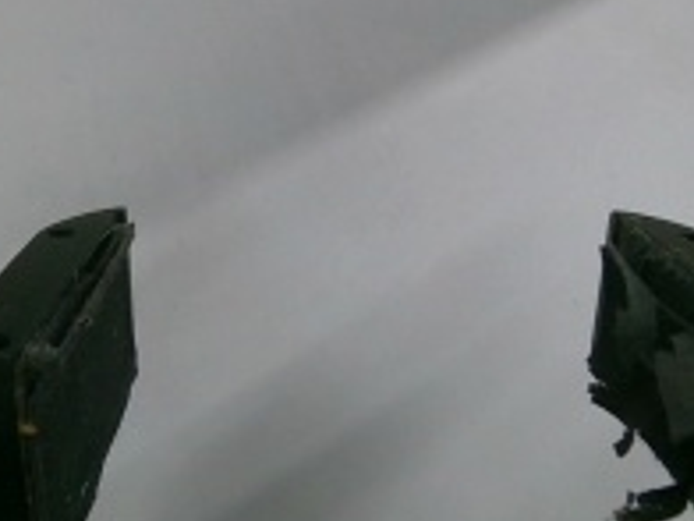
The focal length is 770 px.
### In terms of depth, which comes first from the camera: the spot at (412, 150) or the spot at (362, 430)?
The spot at (362, 430).

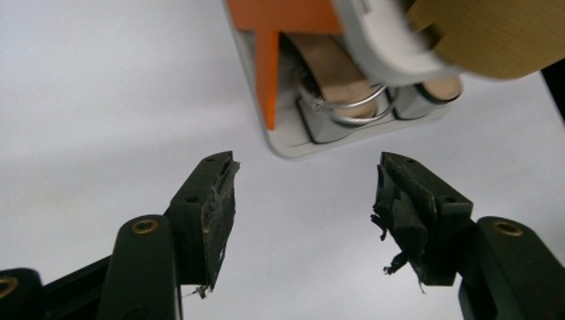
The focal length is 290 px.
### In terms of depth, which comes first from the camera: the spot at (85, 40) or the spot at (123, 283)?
The spot at (123, 283).

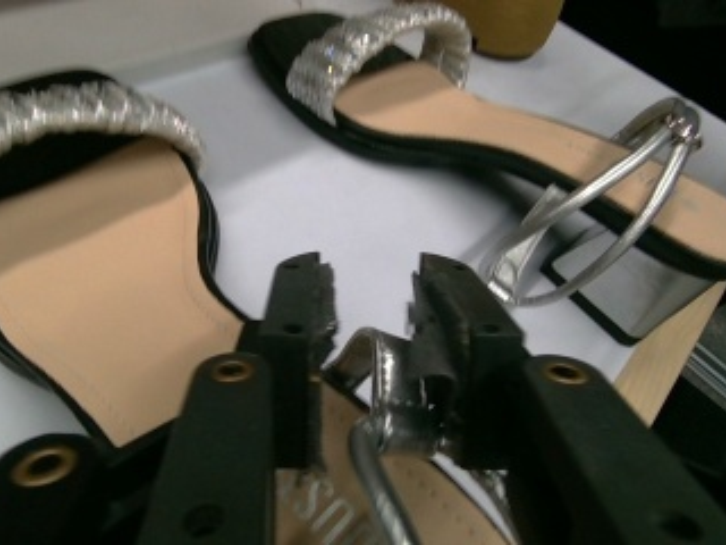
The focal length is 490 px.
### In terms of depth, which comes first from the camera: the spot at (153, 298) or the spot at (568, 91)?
The spot at (153, 298).

